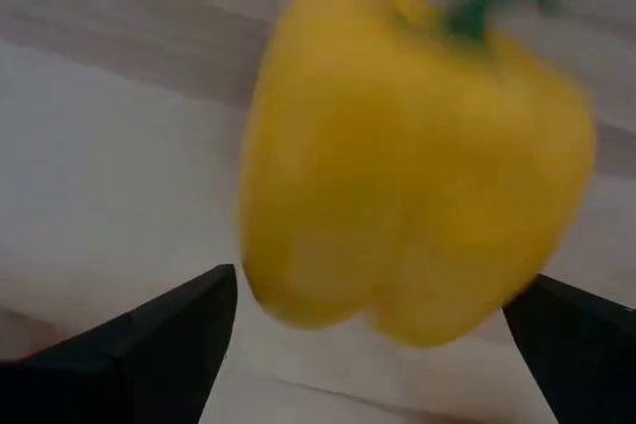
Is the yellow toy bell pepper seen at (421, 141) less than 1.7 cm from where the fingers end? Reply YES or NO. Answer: NO
